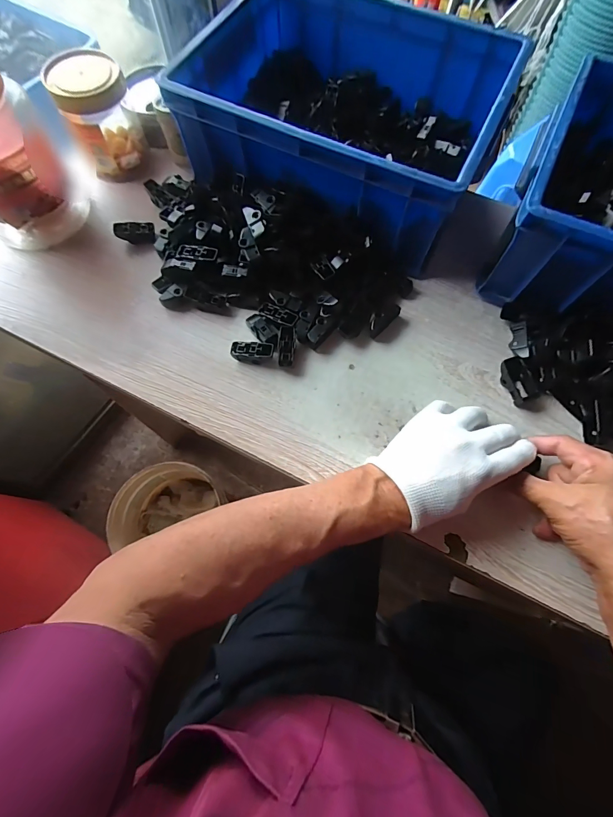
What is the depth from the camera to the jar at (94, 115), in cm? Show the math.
Opposite edges: (63, 51), (133, 172)
Real size across the view ≈ 17.4 cm
Apparent size = √((133 - 63)² + (172 - 51)²) = 140 px
Focal length ≈ 370 px
Distance from the camera = focal length × real size / apparent size = 370 × 17.4 / 140 = 46.0 cm
